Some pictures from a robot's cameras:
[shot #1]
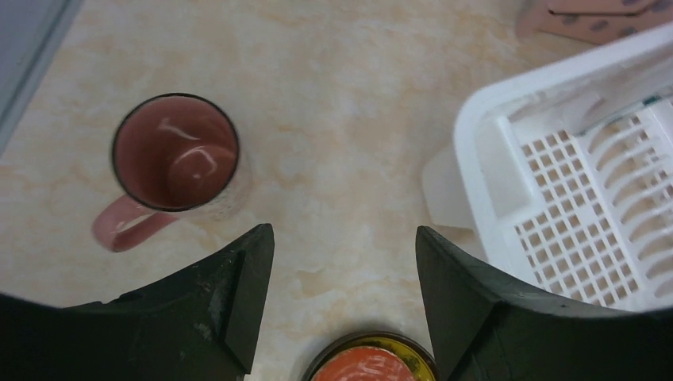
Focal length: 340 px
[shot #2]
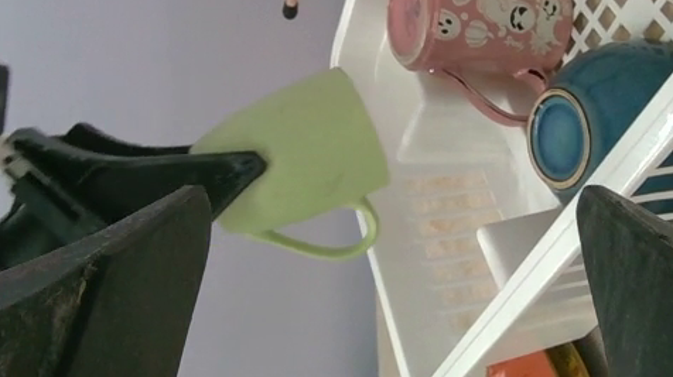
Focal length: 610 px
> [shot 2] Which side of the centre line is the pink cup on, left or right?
right
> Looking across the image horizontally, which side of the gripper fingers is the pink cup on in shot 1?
left
